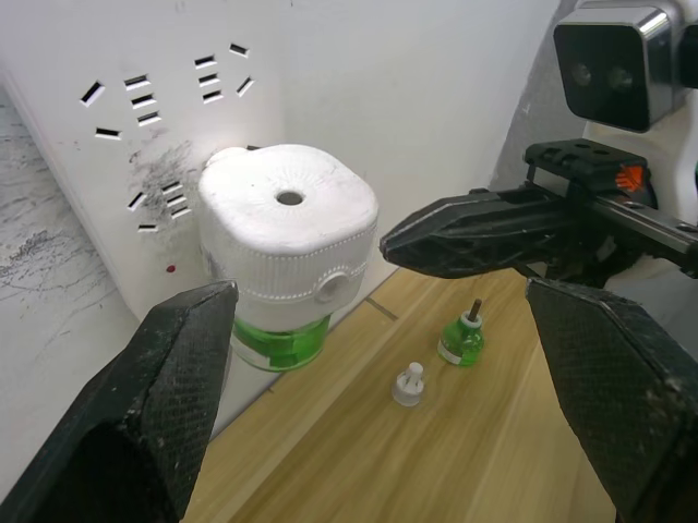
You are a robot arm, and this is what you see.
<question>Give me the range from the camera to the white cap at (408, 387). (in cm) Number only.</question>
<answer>37.1</answer>
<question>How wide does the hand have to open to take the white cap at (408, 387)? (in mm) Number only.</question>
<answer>26</answer>
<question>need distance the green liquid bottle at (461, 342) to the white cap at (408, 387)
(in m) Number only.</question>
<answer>0.083</answer>
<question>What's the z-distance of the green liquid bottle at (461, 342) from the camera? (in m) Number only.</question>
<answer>0.419</answer>
